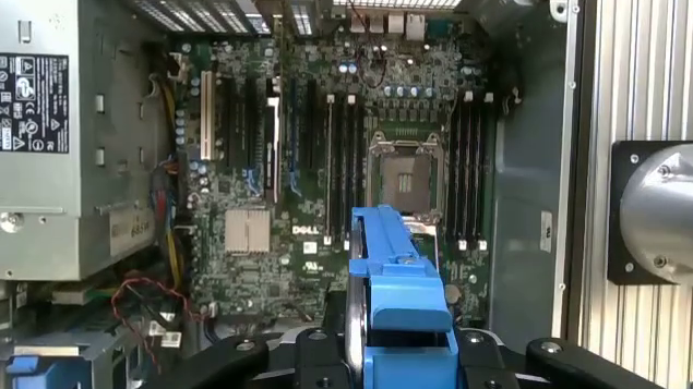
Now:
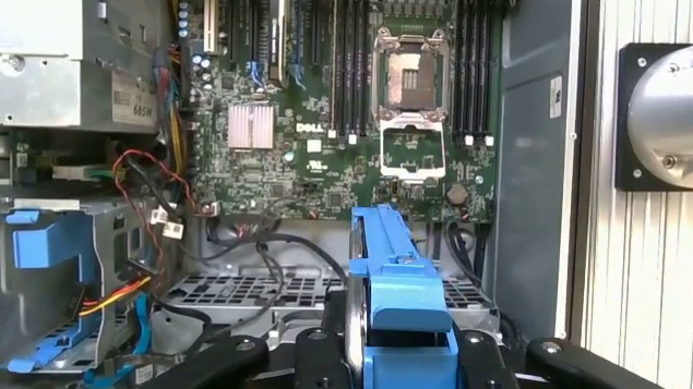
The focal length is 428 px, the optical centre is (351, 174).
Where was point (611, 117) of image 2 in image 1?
[604, 210]
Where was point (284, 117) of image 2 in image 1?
[280, 219]
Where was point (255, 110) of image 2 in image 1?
[252, 214]
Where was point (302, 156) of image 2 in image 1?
[299, 257]
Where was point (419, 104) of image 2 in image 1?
[413, 206]
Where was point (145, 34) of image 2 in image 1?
[143, 154]
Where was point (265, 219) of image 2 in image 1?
[262, 318]
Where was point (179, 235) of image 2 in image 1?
[177, 343]
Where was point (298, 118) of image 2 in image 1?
[294, 220]
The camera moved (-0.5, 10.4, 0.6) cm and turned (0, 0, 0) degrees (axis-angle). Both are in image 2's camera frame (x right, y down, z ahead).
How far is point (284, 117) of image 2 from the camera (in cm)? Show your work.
Match in image 1: (280, 219)
Lens distortion: small
Corrected for the turn = (280, 219) rotated by (0, 0, 0) degrees = (280, 219)
Parallax in y = 219 - 117 = 102 px
Pixels from centre = 219 - 174 = 45 px
Depth = (focal length * move down - pixels from centre * move ahead) / parallax = (428 * 10.4 - 45 * 0.6) / 102 = (4451.2 - 27) / 102 = 4424.2 / 102 = 43.4 cm
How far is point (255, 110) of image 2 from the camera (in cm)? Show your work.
Match in image 1: (252, 214)
Lens distortion: small
Corrected for the turn = (252, 214) rotated by (0, 0, 0) degrees = (252, 214)
Parallax in y = 214 - 110 = 104 px
Pixels from centre = 214 - 174 = 40 px
Depth = (focal length * move down - pixels from centre * move ahead) / parallax = (428 * 10.4 - 40 * 0.6) / 104 = (4451.2 - 24) / 104 = 4427.2 / 104 = 42.6 cm
